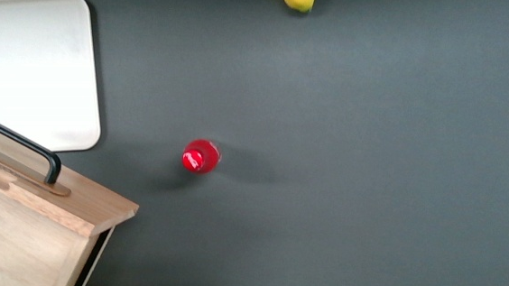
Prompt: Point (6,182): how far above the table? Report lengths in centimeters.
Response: approx. 29.5 cm

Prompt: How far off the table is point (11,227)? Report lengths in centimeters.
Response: approx. 21.3 cm

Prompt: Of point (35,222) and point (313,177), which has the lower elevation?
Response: point (313,177)

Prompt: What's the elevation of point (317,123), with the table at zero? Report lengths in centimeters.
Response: approx. 0.0 cm

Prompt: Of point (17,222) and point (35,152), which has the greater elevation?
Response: point (35,152)

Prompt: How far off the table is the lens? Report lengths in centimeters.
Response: approx. 63.0 cm

